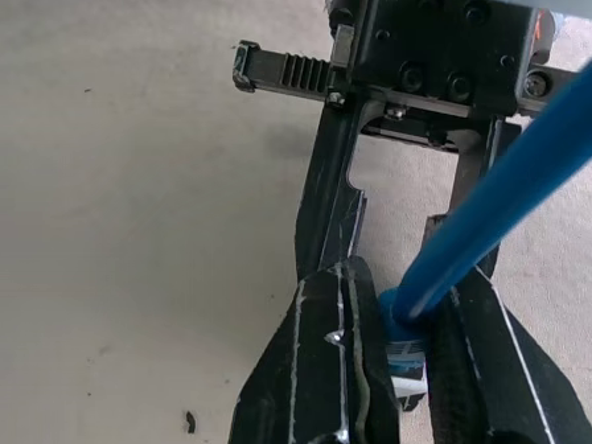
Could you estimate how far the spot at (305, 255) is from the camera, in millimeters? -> Somewhere near 127 mm.
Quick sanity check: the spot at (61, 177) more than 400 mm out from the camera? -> no
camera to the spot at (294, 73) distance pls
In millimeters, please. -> Depth: 141 mm.
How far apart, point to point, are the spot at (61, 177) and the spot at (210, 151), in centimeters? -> I get 4.5 cm.
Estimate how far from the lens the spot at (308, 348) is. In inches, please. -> 2.7 in from the camera.
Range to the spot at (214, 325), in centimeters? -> Maybe 13.7 cm.
